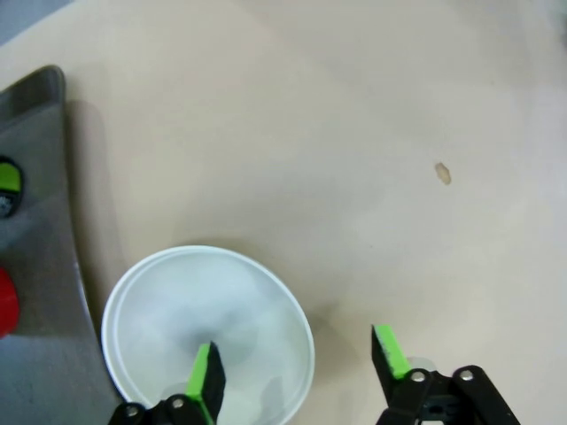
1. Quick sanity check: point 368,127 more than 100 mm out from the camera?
yes
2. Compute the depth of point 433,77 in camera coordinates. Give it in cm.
The camera is 19.7 cm from point 433,77.
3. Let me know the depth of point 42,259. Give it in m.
That's 0.193 m.
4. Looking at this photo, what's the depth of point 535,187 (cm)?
About 21.0 cm.
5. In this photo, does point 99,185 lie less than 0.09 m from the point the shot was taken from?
no
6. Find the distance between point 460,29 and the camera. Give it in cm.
Roughly 20.0 cm from the viewpoint.
